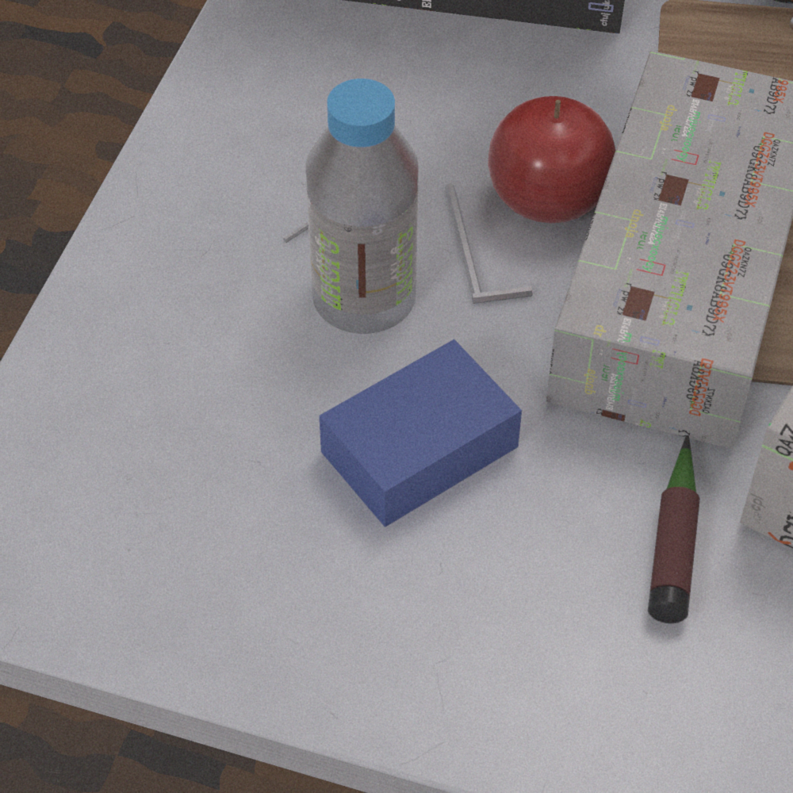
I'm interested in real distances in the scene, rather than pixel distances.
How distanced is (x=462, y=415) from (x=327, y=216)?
0.110 meters

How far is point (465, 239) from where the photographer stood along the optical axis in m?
0.898

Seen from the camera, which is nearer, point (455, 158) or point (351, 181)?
point (351, 181)

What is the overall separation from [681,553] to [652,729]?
0.080 meters

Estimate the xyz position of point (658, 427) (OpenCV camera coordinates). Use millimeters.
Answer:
(122, 14, 827)

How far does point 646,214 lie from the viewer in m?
0.836

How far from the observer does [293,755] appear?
74.3 centimetres

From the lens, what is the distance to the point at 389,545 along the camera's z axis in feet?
2.602

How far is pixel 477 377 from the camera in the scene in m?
0.815

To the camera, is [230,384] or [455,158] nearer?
[230,384]

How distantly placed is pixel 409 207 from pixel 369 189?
0.028 m

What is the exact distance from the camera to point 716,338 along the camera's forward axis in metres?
0.790

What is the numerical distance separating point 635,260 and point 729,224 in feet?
0.168

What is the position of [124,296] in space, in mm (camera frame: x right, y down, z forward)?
(-135, -50, 881)

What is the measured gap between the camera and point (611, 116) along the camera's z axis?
0.959 meters

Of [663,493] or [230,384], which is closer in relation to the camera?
[663,493]

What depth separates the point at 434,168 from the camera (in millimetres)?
935
